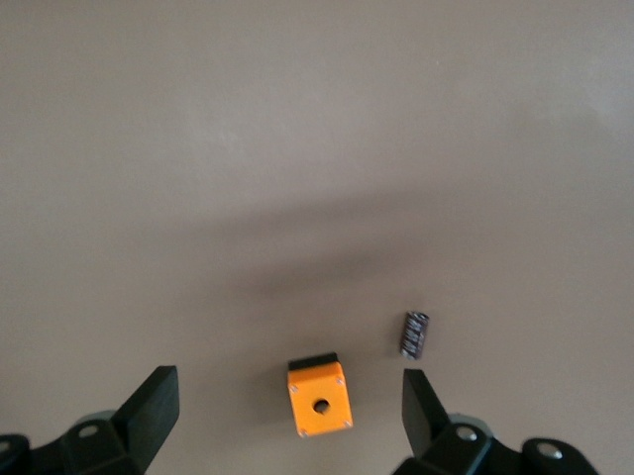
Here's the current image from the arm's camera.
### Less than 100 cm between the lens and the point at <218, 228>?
yes

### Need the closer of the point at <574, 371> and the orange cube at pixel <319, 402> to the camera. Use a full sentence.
Checking the point at <574, 371> against the orange cube at pixel <319, 402>, the one with less depth is the orange cube at pixel <319, 402>.

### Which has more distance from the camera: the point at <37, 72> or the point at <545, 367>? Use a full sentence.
Of the point at <545, 367> and the point at <37, 72>, the one farther from the camera is the point at <545, 367>.

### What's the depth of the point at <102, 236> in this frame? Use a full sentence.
Measured from the camera, the point at <102, 236> is 49.2 cm away.

